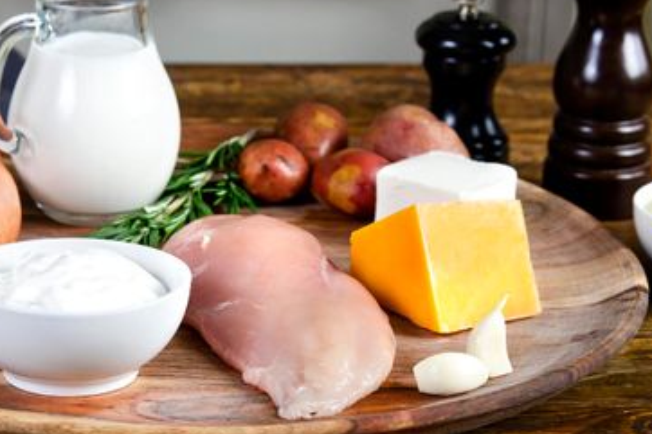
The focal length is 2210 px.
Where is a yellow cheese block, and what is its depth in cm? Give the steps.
Location: (449, 263)
Endpoints: (352, 260), (532, 265)
Apparent size = sqrt((532 - 352)**2 + (265 - 260)**2) = 180 px
True size ~ 9.5 cm
Depth = focal length * true size / apparent size = 2210 * 9.5 / 180 = 116.6 cm
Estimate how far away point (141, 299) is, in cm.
106.8
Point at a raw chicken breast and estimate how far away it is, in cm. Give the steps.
Location: (283, 314)
Endpoints: (188, 226), (371, 391)
Apparent size = sqrt((371 - 188)**2 + (391 - 226)**2) = 246 px
True size ~ 12.6 cm
Depth = focal length * true size / apparent size = 2210 * 12.6 / 246 = 113.2 cm
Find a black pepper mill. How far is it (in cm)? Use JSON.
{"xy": [467, 74], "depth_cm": 142.1}
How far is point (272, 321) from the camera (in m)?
1.11
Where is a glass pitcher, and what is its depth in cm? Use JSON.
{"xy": [83, 89], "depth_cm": 128.6}
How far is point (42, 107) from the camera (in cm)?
129.5
